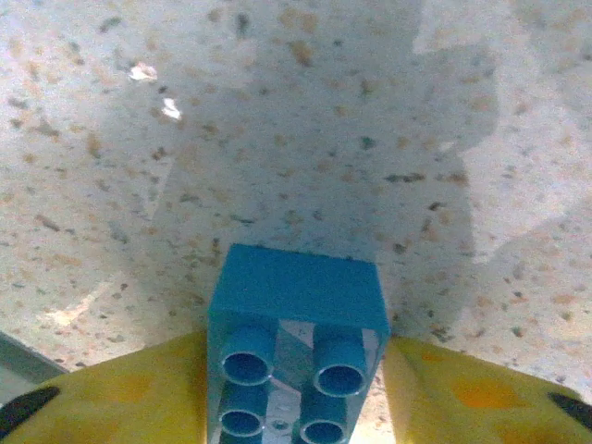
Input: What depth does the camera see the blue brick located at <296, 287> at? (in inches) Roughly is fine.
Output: 3in, roughly.
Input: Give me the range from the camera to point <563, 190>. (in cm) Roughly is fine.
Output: Depth: 7cm.
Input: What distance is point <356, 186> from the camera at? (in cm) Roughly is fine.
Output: I'd say 7cm.
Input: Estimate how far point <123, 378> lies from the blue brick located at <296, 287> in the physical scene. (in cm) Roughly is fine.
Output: approx 4cm
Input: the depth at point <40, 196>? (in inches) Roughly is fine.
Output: That's 3in.
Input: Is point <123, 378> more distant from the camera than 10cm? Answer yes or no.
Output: No
